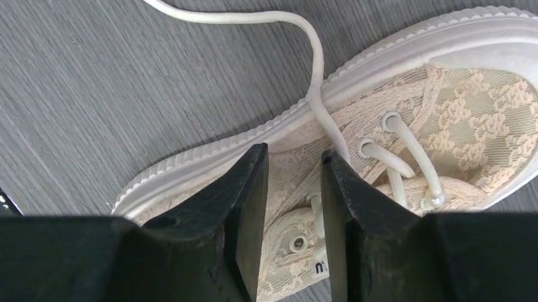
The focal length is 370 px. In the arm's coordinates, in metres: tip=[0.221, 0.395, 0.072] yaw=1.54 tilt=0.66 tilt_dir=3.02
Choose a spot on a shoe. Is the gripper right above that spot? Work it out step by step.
Shoe: pixel (464, 91)
Spot straight below the gripper: (292, 153)
Gap right in the picture ≈ 0.074 m
Gap up in the picture ≈ 0.023 m
Picture right, in the arm's axes = (cos(yaw), sin(yaw)) = (cos(1.54), sin(1.54)) = (0.031, 1.000)
Picture up, in the arm's axes = (-sin(yaw), cos(yaw)) = (-1.000, 0.031)
Move = gap right × picture right + gap up × picture up = 0.074 × (0.031, 1.000) + 0.023 × (-1.000, 0.031) = (-0.021, 0.075) m
Goal = tip + move = (0.221, 0.395) + (-0.021, 0.075) = (0.200, 0.470) m
Length of the move = √((-0.021)² + 0.075²) = 0.078 m
Lined up (within 0.02 m)? 0.078 ≥ 0.02, so no
